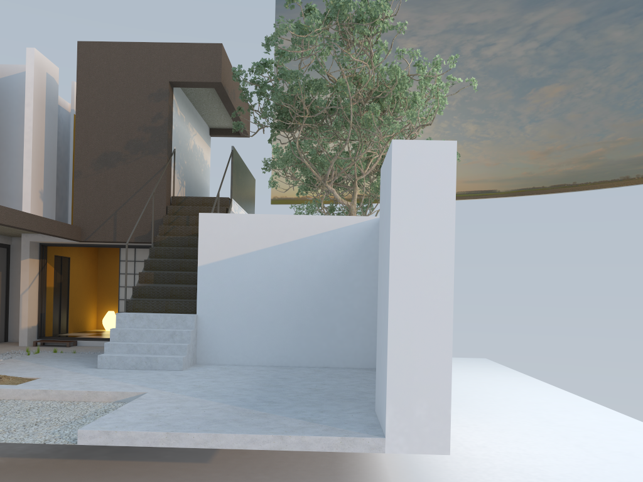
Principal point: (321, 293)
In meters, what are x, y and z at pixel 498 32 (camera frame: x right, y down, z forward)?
(6.43, -9.48, 20.16)

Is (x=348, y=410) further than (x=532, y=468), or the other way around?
(x=532, y=468)

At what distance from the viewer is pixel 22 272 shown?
35.3 ft

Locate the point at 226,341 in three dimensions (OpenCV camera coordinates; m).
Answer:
(-1.40, 0.72, 8.22)

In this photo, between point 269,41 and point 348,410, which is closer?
point 348,410

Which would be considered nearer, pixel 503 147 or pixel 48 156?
pixel 48 156

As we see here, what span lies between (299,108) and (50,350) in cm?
642

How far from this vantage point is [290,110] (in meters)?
9.91

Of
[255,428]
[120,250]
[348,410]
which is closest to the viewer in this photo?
[255,428]

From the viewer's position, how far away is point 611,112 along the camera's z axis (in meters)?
17.9

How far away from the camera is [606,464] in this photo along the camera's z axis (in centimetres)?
620

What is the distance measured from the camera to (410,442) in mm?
4157

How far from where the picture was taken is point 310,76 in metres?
22.5

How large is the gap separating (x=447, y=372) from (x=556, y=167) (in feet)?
56.4

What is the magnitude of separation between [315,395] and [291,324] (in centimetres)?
243

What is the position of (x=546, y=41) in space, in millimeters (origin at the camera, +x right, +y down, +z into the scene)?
(7827, -8775, 19274)

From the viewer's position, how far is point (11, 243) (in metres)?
11.6

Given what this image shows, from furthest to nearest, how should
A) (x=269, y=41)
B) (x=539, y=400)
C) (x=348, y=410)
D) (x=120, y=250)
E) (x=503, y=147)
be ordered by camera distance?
(x=503, y=147) > (x=120, y=250) > (x=539, y=400) > (x=269, y=41) > (x=348, y=410)

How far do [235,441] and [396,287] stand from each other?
1679mm

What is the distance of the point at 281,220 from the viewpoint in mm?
8213

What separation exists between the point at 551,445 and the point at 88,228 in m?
8.64

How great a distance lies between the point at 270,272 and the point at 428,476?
3833 mm

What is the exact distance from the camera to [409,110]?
9.95 m
